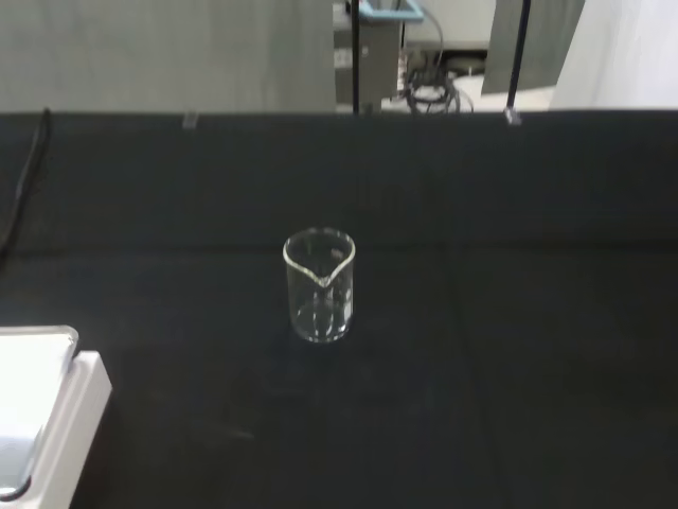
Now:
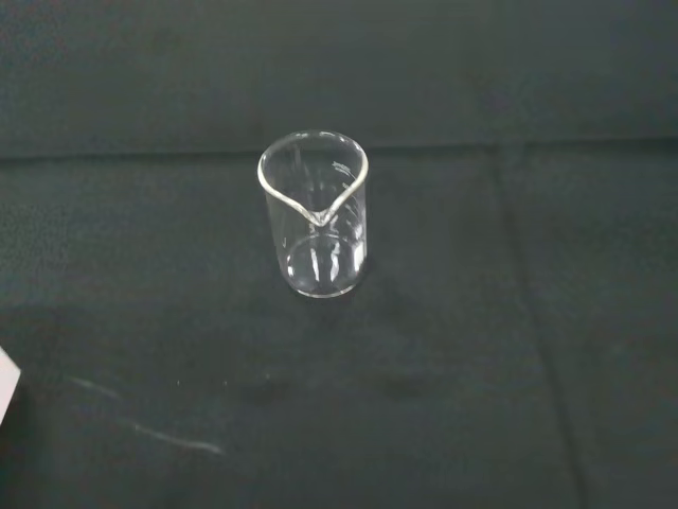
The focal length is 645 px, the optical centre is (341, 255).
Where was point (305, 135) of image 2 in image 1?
[314, 230]
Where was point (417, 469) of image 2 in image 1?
[386, 448]
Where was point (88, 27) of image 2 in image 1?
[146, 156]
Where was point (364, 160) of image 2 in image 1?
[353, 246]
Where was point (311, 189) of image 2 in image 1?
[316, 267]
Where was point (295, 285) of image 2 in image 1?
[302, 334]
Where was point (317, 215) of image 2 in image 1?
[322, 279]
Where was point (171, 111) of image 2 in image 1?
[211, 217]
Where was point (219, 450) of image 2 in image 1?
[253, 437]
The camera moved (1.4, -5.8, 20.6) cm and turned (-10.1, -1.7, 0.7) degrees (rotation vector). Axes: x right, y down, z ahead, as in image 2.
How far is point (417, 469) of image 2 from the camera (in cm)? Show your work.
In image 1: (386, 448)
Lens distortion: small
Corrected for the turn = (386, 448) rotated by (10.1, 1.7, -0.7) degrees = (405, 329)
Shift in y = 329 - 469 = -140 px
Pixels from centre = 329 - 255 = 74 px
Depth = (focal length * move down - pixels from centre * move ahead) / shift = (645 * (-5.8) - 74 * 20.6) / (-140) = (-3741 - 1524.4) / (-140) = -5265.4 / (-140) = 37.6 cm
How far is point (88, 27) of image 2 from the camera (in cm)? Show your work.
In image 1: (146, 156)
Lens distortion: small
Corrected for the turn = (146, 156) rotated by (10.1, 1.7, -0.7) degrees = (157, 39)
Shift in x = 157 - 88 = 69 px
Pixels from centre = 157 - 341 = -184 px
Depth = (focal length * move right - pixels from centre * move ahead) / shift = (645 * 1.4 - (-184) * 20.6) / 69 = (903 - (-3790.4)) / 69 = 4693.4 / 69 = 68.0 cm
